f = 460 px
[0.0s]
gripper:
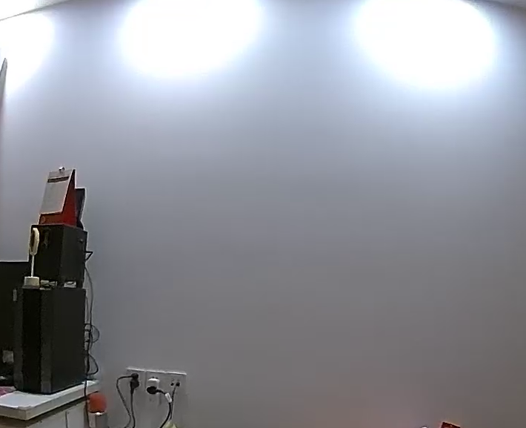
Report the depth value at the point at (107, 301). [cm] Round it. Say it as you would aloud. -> one hundred seventy-six centimetres
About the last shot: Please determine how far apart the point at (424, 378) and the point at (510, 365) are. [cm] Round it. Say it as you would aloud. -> thirty-seven centimetres
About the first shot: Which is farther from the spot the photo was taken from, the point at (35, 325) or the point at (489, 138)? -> the point at (489, 138)
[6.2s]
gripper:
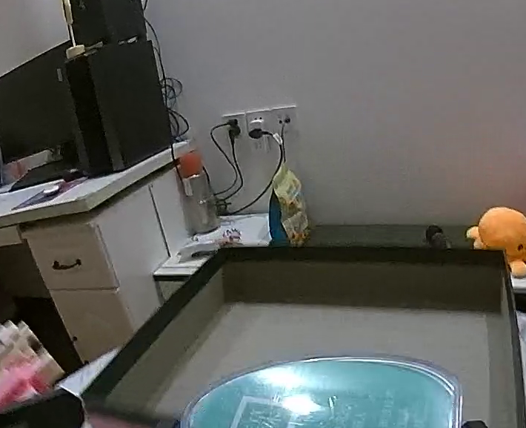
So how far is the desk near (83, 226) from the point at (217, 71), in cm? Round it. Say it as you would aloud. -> sixty-five centimetres
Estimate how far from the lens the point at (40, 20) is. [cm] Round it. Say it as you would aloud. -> one hundred sixty-three centimetres
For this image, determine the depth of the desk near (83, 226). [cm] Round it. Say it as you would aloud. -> one hundred eleven centimetres
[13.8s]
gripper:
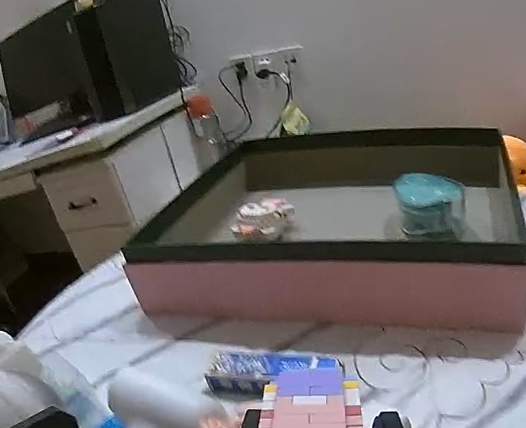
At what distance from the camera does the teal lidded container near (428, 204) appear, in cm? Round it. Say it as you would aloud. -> thirty-four centimetres
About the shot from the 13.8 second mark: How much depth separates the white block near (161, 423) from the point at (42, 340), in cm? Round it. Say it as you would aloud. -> sixteen centimetres
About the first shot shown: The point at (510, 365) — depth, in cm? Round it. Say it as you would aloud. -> one hundred fifty-five centimetres
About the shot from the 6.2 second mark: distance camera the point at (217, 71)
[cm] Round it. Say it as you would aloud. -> one hundred forty-three centimetres
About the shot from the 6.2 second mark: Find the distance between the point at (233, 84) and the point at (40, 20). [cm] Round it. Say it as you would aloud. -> ninety-six centimetres
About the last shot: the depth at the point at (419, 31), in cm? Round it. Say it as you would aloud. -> one hundred twenty-three centimetres
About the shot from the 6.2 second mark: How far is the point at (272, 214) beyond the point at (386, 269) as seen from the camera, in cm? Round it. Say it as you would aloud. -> ninety centimetres
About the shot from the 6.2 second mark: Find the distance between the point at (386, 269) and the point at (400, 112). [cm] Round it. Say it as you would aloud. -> ninety-seven centimetres
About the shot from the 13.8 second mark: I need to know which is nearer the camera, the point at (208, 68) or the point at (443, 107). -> the point at (443, 107)
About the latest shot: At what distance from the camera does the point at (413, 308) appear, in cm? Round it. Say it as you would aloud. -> twenty-six centimetres
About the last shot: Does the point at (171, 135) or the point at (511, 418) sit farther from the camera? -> the point at (171, 135)
